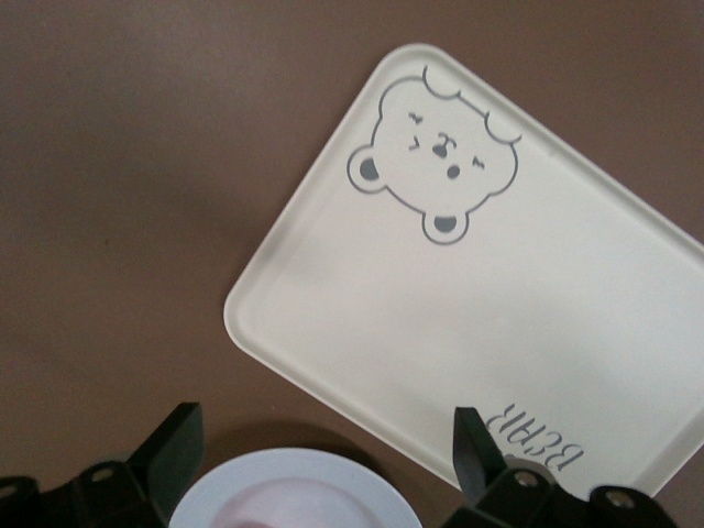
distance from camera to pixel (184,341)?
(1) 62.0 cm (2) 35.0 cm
2
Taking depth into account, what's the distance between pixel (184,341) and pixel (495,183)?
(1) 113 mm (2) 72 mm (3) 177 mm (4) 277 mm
4
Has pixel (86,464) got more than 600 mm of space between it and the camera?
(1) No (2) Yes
1
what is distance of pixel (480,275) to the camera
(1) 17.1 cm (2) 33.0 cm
2
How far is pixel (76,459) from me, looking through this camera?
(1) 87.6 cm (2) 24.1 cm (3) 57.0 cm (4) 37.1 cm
4
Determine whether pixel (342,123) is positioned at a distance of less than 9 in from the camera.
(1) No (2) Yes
1
